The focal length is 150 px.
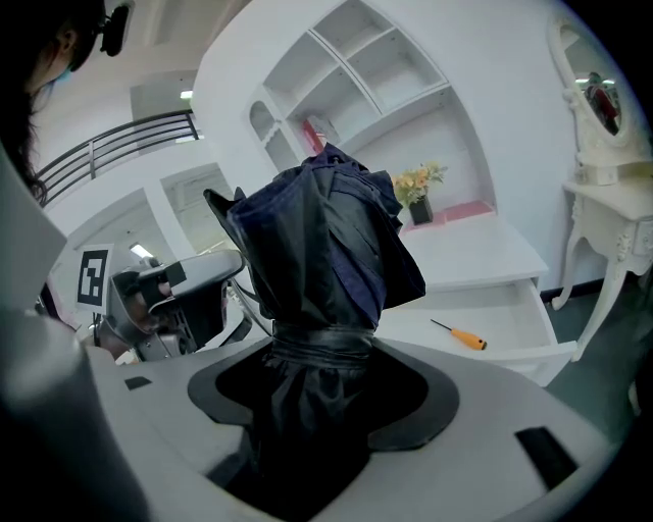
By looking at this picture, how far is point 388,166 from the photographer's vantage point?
0.734 meters

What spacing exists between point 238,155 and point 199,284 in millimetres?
1748

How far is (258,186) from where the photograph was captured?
1346 mm

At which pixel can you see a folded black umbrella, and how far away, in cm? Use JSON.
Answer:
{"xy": [324, 274], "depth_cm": 8.3}

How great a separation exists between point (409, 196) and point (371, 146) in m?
0.399

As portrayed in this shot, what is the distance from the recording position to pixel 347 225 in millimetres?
92

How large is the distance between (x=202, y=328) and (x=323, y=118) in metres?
1.071

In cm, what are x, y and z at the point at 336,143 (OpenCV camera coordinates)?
(5.7, -65.3, 73.7)

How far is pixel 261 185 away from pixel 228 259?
4.828ft

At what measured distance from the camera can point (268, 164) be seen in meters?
0.856

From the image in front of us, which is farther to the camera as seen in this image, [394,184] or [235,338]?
[235,338]

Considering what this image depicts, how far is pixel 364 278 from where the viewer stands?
92 mm

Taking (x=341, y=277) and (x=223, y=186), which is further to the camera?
(x=223, y=186)

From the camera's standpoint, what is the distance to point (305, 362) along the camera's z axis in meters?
0.077

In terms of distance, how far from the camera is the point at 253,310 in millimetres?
1264

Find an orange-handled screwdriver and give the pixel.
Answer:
[462, 337]

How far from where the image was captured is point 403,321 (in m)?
0.446

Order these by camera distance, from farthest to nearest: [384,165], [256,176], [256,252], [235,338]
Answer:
[256,176]
[235,338]
[384,165]
[256,252]

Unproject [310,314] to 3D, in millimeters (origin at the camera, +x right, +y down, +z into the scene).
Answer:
(-8, 29, 80)

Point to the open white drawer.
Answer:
(510, 320)
